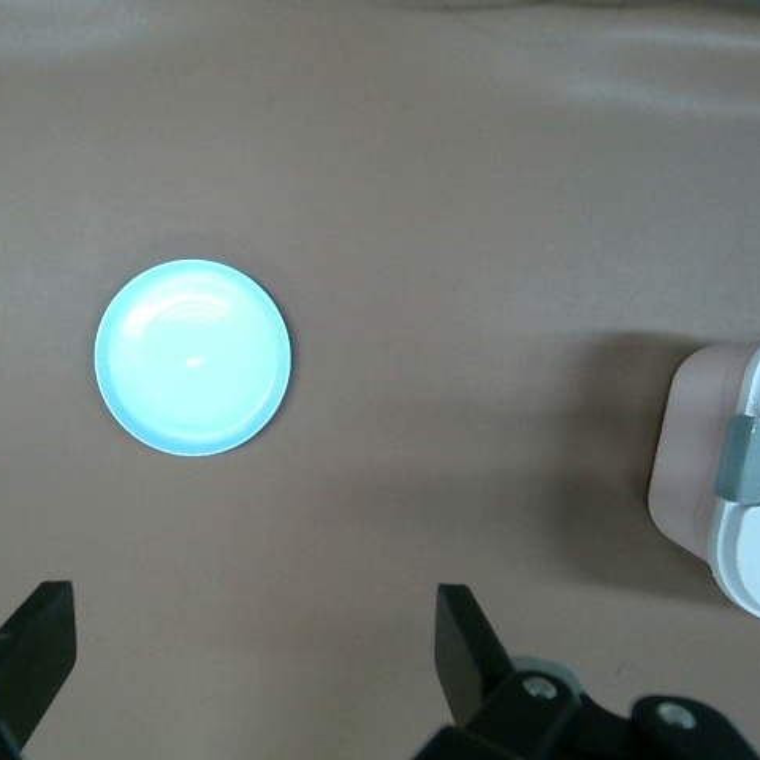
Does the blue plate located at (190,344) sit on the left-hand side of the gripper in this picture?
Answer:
Yes.
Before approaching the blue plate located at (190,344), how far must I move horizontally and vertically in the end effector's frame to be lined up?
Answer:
89 millimeters to the left, then 65 millimeters up.
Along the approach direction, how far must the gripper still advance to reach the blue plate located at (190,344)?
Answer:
434 millimeters.
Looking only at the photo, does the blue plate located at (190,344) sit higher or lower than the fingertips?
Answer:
Higher.
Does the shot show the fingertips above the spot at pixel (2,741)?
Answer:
Yes.
